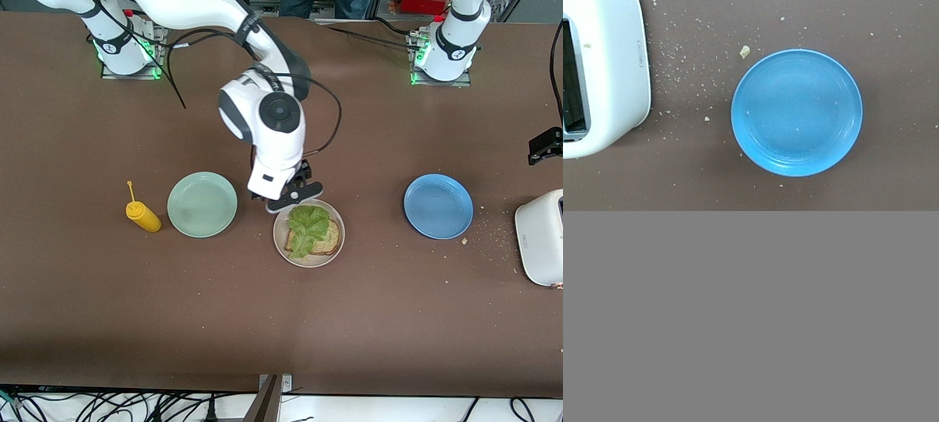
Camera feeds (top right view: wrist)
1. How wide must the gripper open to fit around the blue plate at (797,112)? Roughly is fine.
about 198 millimetres
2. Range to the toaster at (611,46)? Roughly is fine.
about 413 millimetres
